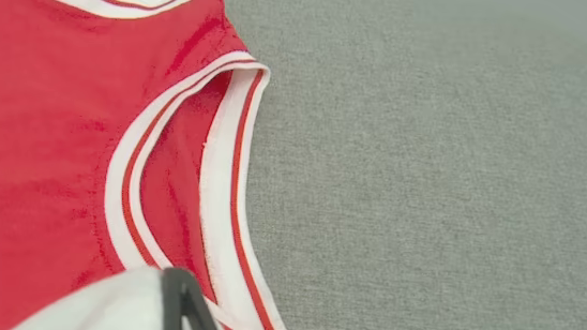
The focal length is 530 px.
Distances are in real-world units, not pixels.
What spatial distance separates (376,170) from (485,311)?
83 mm

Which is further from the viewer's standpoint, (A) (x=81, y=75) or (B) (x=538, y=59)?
(B) (x=538, y=59)

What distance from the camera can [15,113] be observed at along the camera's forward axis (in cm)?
23.6

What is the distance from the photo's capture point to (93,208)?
217 mm

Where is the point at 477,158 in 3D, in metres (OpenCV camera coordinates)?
(0.095, -0.002, 0.327)

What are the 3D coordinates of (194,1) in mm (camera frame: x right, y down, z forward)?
(-56, -92, 311)

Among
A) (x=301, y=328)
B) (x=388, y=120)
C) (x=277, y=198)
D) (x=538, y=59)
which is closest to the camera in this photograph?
(x=301, y=328)

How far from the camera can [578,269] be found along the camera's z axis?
30.0 centimetres

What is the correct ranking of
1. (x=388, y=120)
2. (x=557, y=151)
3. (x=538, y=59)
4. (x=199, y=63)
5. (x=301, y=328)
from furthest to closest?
(x=538, y=59) → (x=557, y=151) → (x=388, y=120) → (x=199, y=63) → (x=301, y=328)

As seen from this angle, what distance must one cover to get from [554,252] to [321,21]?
0.615 feet

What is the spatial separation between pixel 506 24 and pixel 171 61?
27.4 cm

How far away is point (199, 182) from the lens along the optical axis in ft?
0.80

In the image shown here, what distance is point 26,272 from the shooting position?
190mm

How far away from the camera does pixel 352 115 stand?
0.32 metres

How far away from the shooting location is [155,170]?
0.796 ft

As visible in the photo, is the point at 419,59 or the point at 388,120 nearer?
the point at 388,120

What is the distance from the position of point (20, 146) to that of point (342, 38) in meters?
0.21

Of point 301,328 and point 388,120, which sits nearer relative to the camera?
point 301,328

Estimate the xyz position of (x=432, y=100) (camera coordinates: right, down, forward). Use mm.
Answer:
(76, -36, 349)

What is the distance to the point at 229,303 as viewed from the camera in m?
0.21

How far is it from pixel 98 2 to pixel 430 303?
0.23 metres

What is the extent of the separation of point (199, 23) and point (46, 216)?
145mm

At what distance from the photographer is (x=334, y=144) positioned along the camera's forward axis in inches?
11.69
